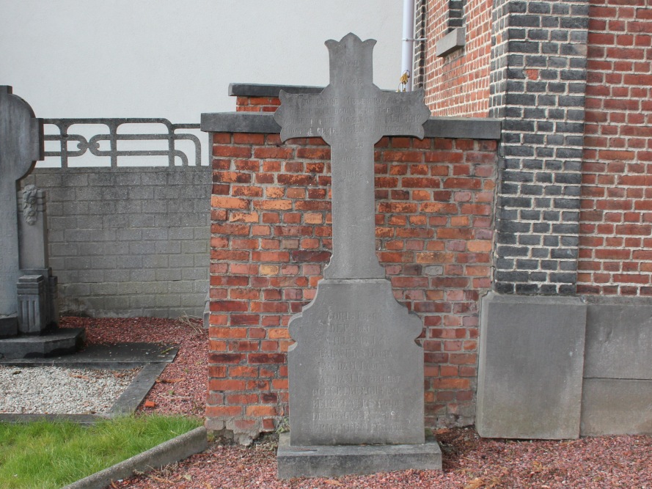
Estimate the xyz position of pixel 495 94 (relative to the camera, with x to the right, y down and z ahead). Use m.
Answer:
(1.08, -0.96, 4.47)

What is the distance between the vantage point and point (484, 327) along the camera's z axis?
440 centimetres

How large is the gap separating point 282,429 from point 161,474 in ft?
2.63

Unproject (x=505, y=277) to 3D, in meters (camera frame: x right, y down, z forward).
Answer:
(1.12, 0.21, 4.37)

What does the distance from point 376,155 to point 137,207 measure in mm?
4446

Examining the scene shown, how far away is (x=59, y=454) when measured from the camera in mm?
4071

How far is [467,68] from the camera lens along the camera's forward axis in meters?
5.71

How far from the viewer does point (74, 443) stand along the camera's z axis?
420cm

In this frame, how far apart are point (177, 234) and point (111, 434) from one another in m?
4.00

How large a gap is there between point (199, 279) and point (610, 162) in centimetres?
513

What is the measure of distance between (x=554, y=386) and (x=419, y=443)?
3.24 feet

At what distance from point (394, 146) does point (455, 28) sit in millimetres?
2211

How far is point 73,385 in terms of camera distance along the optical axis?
5.80m

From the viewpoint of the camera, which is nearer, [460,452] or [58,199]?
[460,452]

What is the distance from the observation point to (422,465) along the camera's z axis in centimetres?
394

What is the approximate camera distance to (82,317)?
8170mm

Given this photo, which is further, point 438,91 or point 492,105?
point 438,91

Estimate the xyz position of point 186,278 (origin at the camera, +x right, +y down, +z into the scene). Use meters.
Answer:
(-1.65, 0.40, 8.21)

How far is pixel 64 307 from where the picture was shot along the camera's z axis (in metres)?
8.15

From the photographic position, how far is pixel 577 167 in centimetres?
431
